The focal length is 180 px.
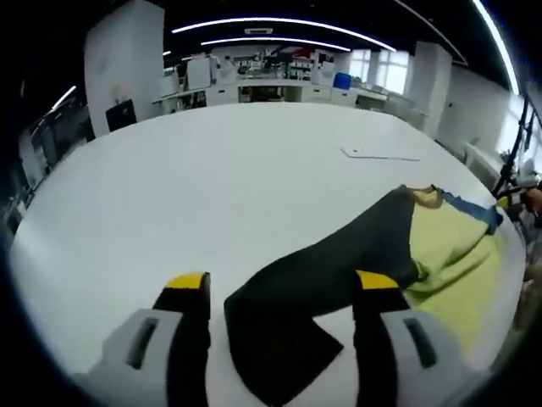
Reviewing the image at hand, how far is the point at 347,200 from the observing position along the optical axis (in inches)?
10.79

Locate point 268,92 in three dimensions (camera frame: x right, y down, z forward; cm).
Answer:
(-18.9, -190.3, 275.2)

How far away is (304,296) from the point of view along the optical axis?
0.140m

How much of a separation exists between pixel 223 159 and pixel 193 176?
77 millimetres

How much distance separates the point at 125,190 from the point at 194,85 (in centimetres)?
206.9

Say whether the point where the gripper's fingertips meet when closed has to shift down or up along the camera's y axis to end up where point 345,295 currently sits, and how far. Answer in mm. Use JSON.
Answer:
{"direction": "down", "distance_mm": 42}

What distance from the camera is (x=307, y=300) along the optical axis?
0.140 m

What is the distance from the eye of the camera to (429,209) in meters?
0.256

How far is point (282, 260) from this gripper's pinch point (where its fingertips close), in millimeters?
42

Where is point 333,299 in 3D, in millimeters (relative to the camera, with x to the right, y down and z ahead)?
(52, 94, 146)

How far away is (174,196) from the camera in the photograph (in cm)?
26.9

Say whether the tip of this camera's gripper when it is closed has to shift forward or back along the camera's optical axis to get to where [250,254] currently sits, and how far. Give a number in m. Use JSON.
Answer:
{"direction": "forward", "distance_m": 0.074}

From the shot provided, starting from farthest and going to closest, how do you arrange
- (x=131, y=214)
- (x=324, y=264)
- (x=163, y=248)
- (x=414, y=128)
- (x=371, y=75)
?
(x=371, y=75) → (x=414, y=128) → (x=131, y=214) → (x=163, y=248) → (x=324, y=264)

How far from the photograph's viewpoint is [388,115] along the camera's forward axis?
35.29 inches

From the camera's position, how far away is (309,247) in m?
0.194

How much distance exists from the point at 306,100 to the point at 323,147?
1977 millimetres

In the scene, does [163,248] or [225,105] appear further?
[225,105]

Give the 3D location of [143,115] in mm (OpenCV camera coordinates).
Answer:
(-1793, -1125, 1662)

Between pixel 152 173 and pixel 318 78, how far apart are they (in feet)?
7.903

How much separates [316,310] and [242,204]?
6.92 inches

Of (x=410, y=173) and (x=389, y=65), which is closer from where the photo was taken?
(x=410, y=173)

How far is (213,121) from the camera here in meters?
0.580

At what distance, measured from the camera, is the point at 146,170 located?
1.091 ft

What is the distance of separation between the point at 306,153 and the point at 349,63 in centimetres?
723.1

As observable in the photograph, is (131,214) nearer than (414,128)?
Yes

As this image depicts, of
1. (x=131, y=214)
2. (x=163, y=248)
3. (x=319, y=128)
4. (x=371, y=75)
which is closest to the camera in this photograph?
(x=163, y=248)

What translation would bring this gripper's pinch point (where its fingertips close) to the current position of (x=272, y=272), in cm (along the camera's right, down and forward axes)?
(-0.3, 1.4, 2.6)
